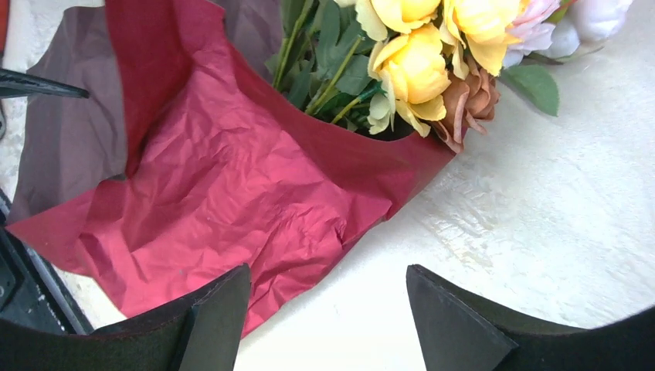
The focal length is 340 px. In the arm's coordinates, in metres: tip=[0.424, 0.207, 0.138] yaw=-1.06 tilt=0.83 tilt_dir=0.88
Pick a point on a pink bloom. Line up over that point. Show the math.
Pink bloom: at (535, 15)
Spot straight below the gripper: (386, 239)
Gap right in the image ≈ 0.084 m
Gap up in the image ≈ 0.107 m
Image right, in the arm's axes = (cos(yaw), sin(yaw)) = (cos(-1.06), sin(-1.06)) = (0.489, -0.872)
Image up, in the arm's axes = (-sin(yaw), cos(yaw)) = (0.872, 0.489)
Move = gap right * image right + gap up * image up = 0.084 * (0.489, -0.872) + 0.107 * (0.872, 0.489) = (0.134, -0.021) m
Target = tip + move = (0.424, 0.207) + (0.134, -0.021) = (0.558, 0.186) m
Length of the move = sqrt(0.134^2 + (-0.021)^2) = 0.136 m
Lined up already (within 0.02 m)? 0.136 >= 0.02, so no
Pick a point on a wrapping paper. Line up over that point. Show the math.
Wrapping paper: at (210, 182)
Spot straight below the gripper: (386, 239)
Gap right in the image ≈ -0.139 m
Gap up in the image ≈ 0.046 m
Image right, in the arm's axes = (cos(yaw), sin(yaw)) = (cos(-1.06), sin(-1.06)) = (0.489, -0.872)
Image up, in the arm's axes = (-sin(yaw), cos(yaw)) = (0.872, 0.489)
Move = gap right * image right + gap up * image up = -0.139 * (0.489, -0.872) + 0.046 * (0.872, 0.489) = (-0.028, 0.144) m
Target = tip + move = (0.424, 0.207) + (-0.028, 0.144) = (0.396, 0.351) m
Length of the move = sqrt((-0.028)^2 + 0.144^2) = 0.147 m
Lined up already (within 0.02 m)? 0.147 >= 0.02, so no
